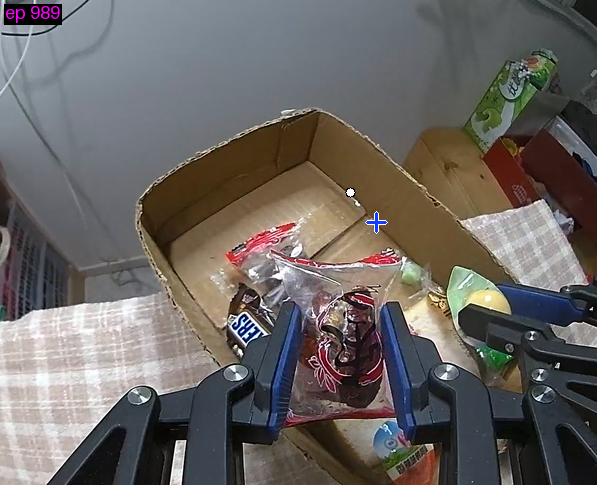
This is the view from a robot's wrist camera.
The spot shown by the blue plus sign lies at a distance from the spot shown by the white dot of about 34 millimeters.
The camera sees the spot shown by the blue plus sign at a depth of 268 millimeters.
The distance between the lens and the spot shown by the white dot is 273 millimeters.
